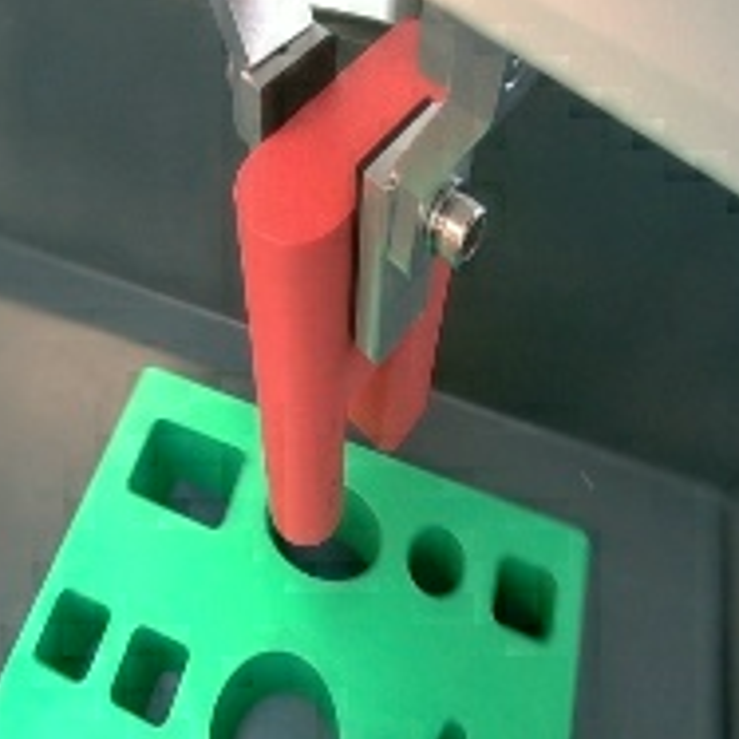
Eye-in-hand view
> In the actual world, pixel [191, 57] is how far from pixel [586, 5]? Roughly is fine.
29 cm
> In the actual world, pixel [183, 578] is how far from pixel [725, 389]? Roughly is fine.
28 cm
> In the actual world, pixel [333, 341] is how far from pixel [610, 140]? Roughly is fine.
22 cm
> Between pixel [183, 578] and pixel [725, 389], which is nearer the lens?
pixel [183, 578]
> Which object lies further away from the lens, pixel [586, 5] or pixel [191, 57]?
pixel [191, 57]
